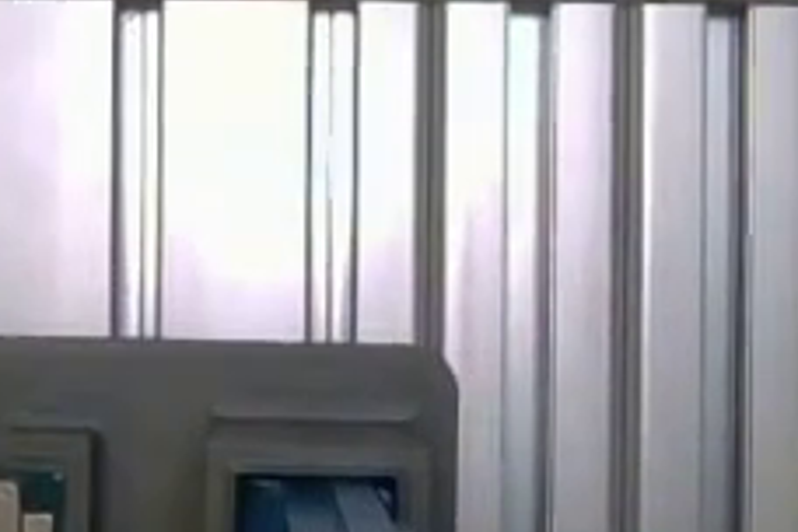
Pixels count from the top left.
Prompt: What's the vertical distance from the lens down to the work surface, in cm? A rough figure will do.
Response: It's 28 centimeters up.

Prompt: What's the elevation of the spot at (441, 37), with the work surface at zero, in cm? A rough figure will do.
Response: Its height is 0 centimeters.

